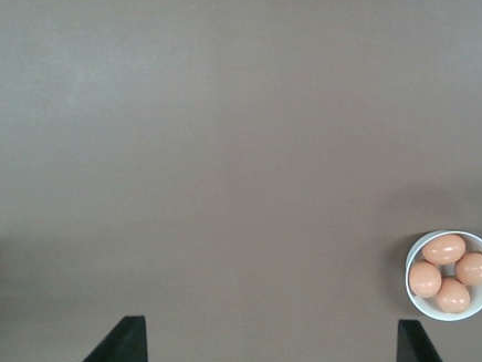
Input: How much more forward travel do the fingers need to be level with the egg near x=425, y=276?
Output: 13.9 inches.
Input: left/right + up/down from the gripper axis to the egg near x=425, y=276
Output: 6.5 inches to the right; 4.4 inches down.
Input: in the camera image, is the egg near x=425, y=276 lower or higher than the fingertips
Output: Higher.
